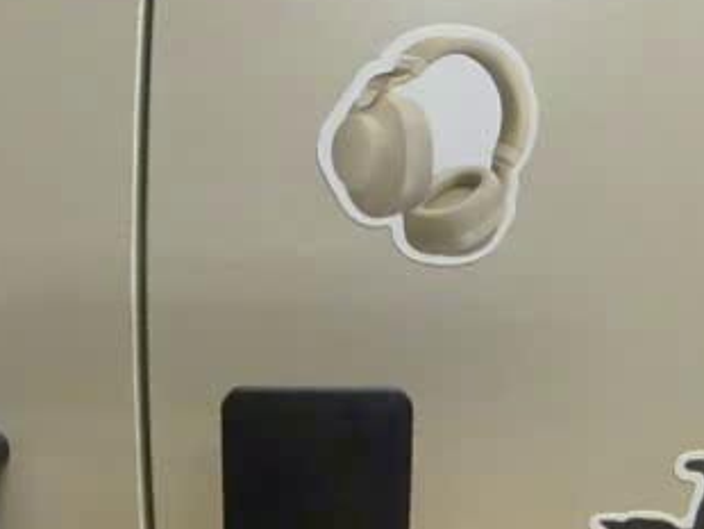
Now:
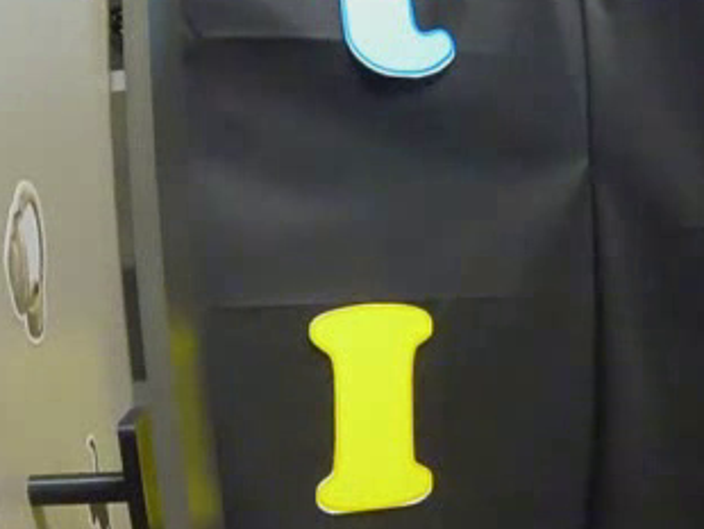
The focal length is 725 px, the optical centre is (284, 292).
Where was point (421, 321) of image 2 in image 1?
out of view
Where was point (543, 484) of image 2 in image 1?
out of view
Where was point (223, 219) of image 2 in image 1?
hidden
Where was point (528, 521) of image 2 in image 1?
out of view
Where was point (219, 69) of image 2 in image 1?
out of view
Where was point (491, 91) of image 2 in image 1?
out of view
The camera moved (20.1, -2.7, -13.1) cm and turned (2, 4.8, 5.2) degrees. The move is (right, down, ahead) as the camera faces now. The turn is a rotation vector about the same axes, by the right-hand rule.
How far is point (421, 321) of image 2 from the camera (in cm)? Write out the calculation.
Match in image 1: out of view, so can't triangulate
Estimated depth: about 85.0 cm
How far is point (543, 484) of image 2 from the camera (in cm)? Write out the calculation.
Match in image 1: out of view, so can't triangulate
Estimated depth: about 87.2 cm
